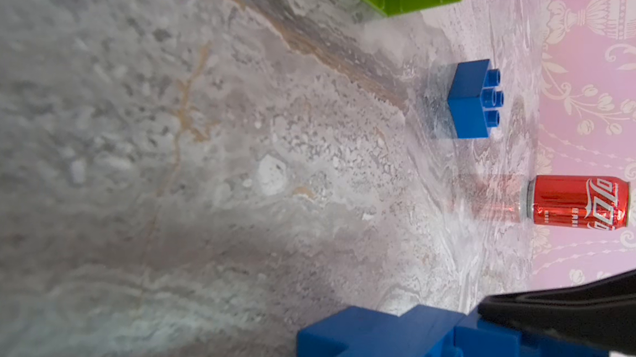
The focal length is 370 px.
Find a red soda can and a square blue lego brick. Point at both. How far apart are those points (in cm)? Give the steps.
Red soda can: at (579, 201), depth ≈ 47.5 cm
Square blue lego brick: at (477, 98), depth ≈ 21.1 cm
Gap across the image ≈ 21.5 cm
Depth gap = 47.5 - 21.1 = 26.4 cm
Distance = √(gap across the image² + depth gap²) = √(21.5² + 26.4²) = 34.0 cm
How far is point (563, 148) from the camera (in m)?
0.63
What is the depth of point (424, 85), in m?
0.19
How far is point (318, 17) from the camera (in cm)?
11.4
